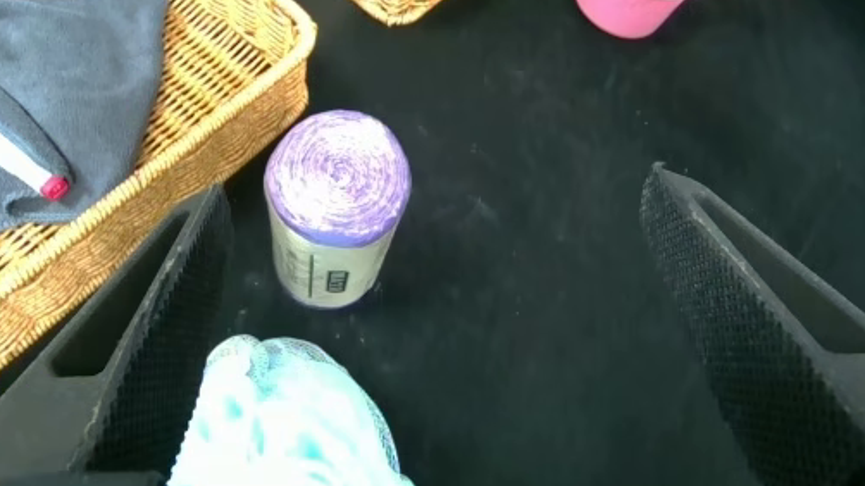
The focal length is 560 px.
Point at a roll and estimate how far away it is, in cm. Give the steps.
Location: (338, 181)
Edges: (266, 181), (393, 233)
Apparent size = sqrt((393 - 266)^2 + (233 - 181)^2) = 137 px
Real size: about 5.9 cm
Depth = focal length * real size / apparent size = 560 * 5.9 / 137 = 24.1 cm
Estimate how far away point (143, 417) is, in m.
0.082
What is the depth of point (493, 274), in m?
0.353
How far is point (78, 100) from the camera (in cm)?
31.9
